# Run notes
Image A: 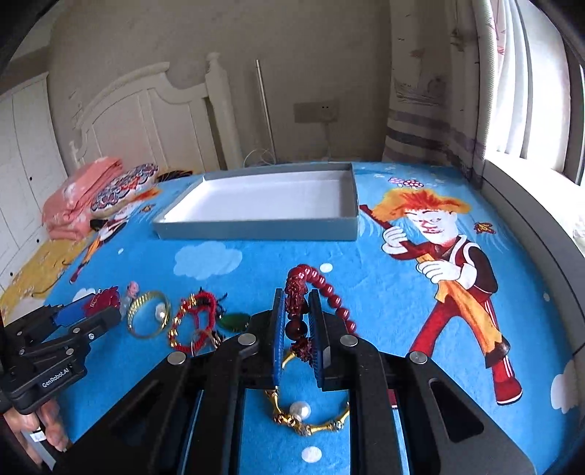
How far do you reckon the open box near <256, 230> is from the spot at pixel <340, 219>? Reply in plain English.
About 98 mm apart.
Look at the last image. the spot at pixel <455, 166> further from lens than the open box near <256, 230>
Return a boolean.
True
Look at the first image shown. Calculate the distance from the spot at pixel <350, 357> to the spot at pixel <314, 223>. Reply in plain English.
About 186 mm.
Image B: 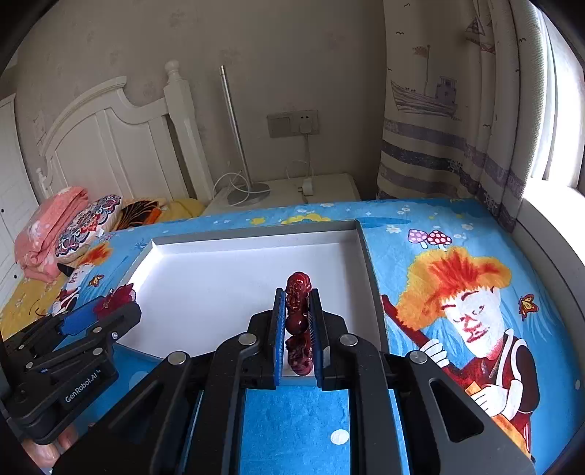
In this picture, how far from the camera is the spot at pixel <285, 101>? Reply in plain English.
Maybe 665 mm.
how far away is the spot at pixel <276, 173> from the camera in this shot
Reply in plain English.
The depth is 830 mm.
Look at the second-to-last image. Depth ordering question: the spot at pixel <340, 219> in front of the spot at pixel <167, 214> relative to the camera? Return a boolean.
True
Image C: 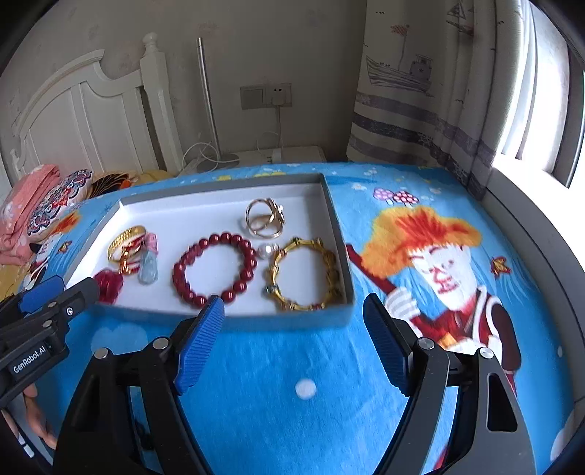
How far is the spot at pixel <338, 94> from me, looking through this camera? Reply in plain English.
659 mm, roughly.
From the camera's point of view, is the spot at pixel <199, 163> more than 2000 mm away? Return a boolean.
False
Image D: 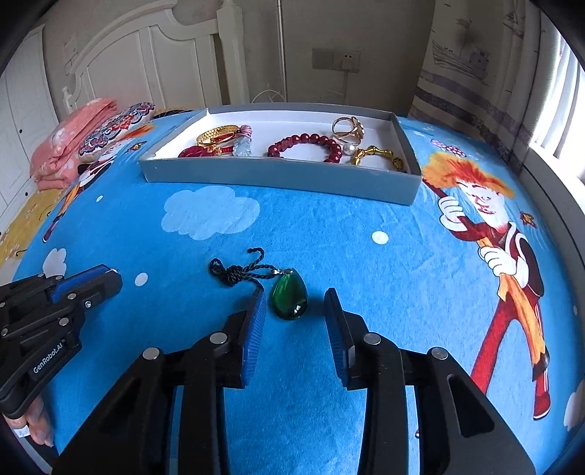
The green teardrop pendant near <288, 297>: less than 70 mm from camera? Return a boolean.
False
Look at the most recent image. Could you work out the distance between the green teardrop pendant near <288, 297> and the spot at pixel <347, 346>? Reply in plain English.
Around 62 mm, point to point.
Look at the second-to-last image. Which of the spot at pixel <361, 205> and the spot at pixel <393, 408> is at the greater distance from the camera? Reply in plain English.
The spot at pixel <361, 205> lies farther out.
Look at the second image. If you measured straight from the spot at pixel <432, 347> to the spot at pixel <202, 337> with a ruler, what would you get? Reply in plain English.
They're about 209 mm apart.
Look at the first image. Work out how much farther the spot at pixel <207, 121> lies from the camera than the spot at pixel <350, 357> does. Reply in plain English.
Estimated 799 mm.
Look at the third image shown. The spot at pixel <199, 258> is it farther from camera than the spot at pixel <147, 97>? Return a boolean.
False
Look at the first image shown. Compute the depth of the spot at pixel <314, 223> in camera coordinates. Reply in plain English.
243 mm.
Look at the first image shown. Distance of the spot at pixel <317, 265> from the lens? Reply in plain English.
The depth is 229 mm.
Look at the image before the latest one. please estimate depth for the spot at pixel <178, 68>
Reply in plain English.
I'd estimate 548 mm.
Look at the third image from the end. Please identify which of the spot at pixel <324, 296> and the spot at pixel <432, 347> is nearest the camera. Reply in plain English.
The spot at pixel <432, 347>, I think.
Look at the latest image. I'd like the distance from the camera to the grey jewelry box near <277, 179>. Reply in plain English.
That's 190 mm.
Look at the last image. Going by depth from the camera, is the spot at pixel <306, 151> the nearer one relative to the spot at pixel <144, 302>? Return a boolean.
False
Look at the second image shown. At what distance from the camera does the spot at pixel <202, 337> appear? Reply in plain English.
Its depth is about 190 mm.
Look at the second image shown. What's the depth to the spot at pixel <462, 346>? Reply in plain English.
Around 139 mm.
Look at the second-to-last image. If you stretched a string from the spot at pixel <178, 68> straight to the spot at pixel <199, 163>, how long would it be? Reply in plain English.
Around 392 mm.
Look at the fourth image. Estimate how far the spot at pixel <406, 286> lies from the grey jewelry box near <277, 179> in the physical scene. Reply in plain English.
The distance is about 134 mm.
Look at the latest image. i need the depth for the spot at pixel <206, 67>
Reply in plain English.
Roughly 672 mm from the viewpoint.
